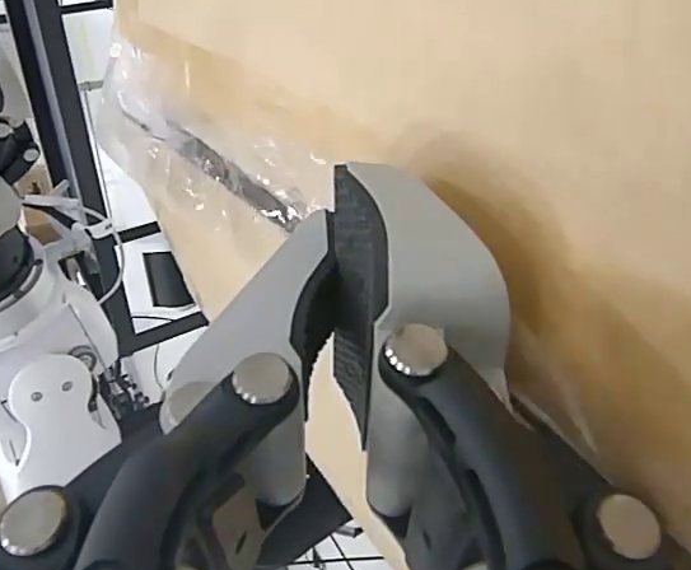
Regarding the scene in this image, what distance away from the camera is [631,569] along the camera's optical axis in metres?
0.070

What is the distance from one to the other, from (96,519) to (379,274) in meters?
0.047

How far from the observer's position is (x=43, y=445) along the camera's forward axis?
1.412 feet

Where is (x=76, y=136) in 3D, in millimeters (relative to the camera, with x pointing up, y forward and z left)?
(172, 750, 337)

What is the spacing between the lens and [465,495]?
77 millimetres

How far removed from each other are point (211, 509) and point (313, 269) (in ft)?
0.132

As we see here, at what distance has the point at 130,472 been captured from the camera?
0.075 meters

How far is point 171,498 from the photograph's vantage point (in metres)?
0.074

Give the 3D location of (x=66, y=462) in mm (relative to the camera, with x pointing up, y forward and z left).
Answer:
(-120, 438, 187)

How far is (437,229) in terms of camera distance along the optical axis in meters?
0.098

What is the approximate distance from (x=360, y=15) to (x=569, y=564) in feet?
0.356

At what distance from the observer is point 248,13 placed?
6.90 inches

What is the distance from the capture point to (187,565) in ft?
0.248

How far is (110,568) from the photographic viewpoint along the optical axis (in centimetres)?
6.7

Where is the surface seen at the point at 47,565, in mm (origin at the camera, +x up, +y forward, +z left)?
(-30, 71, 32)
